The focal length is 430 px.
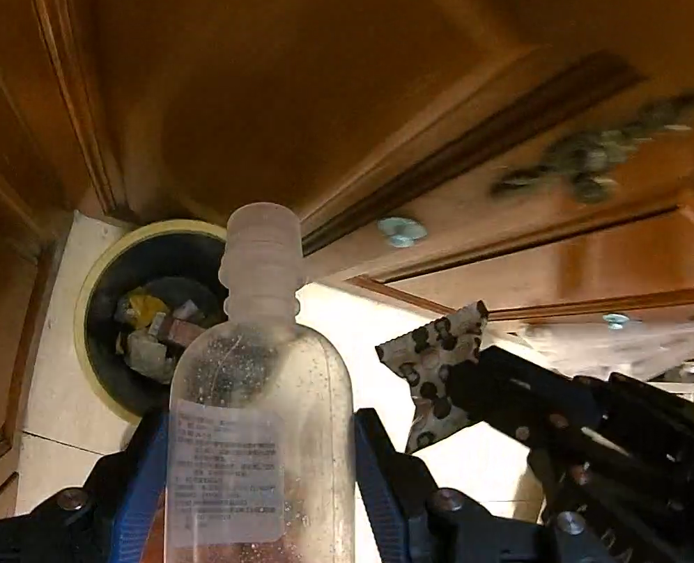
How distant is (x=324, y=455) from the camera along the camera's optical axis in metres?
0.093

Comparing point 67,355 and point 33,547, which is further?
point 67,355

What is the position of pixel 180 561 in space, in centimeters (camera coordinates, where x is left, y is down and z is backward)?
(3.6, 6.6, -8.0)

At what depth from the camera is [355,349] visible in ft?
2.352

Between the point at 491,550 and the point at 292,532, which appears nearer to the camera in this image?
the point at 491,550

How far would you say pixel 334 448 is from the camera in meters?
0.095

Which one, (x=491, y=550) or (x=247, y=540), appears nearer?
(x=491, y=550)

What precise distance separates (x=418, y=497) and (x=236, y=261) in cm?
8.0

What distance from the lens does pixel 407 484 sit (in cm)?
7.9

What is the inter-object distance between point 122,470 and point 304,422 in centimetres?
4.2

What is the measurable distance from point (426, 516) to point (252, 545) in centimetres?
4.2

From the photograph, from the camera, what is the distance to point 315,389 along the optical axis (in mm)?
99

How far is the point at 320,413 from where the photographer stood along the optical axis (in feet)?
0.315

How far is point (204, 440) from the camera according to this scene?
0.087 metres

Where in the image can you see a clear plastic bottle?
(260,456)

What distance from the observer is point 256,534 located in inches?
3.26

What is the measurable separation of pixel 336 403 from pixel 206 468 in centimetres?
3.4

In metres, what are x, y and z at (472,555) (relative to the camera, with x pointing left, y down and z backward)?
(-0.021, 0.041, -0.055)
